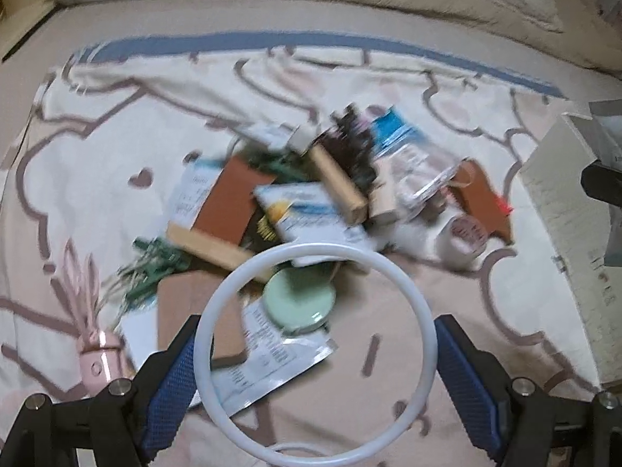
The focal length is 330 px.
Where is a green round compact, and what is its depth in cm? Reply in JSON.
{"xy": [299, 297], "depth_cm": 25.1}
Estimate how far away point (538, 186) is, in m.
0.376
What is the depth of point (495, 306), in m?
0.305
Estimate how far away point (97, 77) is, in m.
0.341
